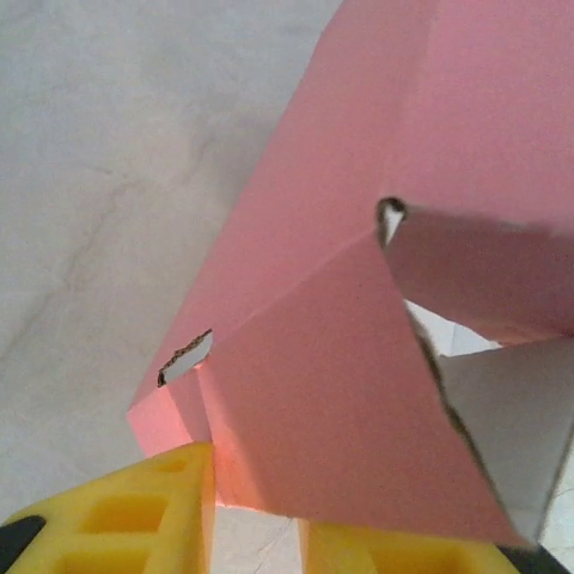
(1) tell me up or down in the wrist image to point at the paper box located at (490, 114)
[1] up
[2] down
Solution: 1
(2) How far across, left or right, is the paper box located at (490, 114) from the jaws?
[1] left by 26 millimeters
[2] right by 26 millimeters
Solution: 2
